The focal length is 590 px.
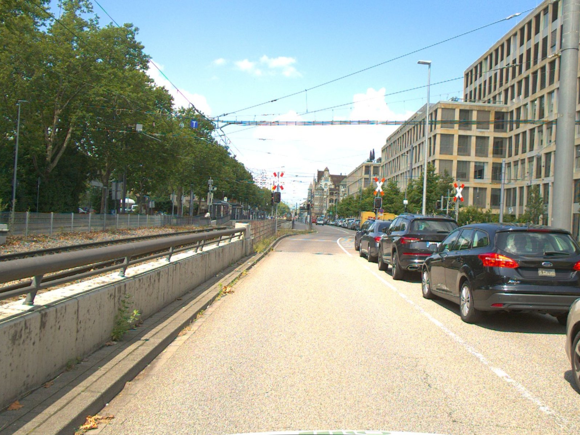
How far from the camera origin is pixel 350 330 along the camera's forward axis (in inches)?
310

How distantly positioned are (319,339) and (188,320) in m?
1.89

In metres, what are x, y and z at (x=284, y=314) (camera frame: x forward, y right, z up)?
(8.75, -0.09, -1.38)

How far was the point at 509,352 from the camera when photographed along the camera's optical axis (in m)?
6.83

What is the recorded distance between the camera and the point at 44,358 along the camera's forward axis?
4.70 m

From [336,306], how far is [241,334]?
113 inches

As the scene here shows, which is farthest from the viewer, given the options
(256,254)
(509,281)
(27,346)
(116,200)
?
(116,200)

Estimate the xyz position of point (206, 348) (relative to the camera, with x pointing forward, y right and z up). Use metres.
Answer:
(6.69, -0.95, -1.42)

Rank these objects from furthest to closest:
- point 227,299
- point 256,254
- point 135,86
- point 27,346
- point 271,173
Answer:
point 135,86, point 271,173, point 256,254, point 227,299, point 27,346

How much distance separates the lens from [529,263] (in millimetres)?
7976

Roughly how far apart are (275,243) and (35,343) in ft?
87.7

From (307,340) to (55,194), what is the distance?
49085 mm

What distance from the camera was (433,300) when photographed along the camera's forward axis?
10.9 meters

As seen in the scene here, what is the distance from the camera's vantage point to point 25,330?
170 inches

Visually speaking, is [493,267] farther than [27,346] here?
Yes

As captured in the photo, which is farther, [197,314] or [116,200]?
[116,200]

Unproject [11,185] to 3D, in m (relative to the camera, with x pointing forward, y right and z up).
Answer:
(42.81, -19.92, 2.18)

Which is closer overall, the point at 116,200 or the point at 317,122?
the point at 317,122

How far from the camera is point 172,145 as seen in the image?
6575 cm

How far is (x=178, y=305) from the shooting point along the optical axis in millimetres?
8830

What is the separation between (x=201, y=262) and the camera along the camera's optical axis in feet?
37.9

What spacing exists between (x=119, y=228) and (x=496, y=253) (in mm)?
32900

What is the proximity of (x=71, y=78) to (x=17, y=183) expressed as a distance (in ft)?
35.7
